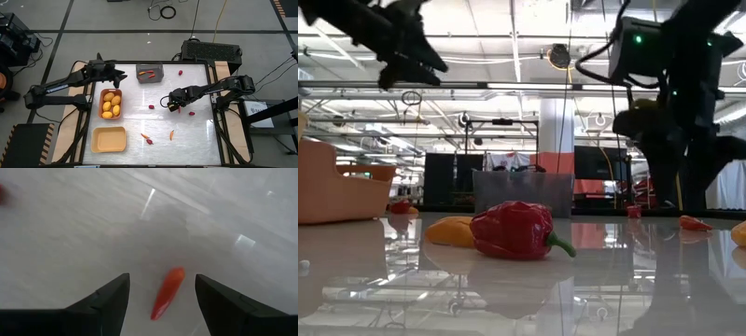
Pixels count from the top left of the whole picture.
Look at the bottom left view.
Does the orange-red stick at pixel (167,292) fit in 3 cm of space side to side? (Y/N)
Y
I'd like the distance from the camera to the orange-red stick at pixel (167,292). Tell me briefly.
The distance from the camera to the orange-red stick at pixel (167,292) is 13.3 cm.
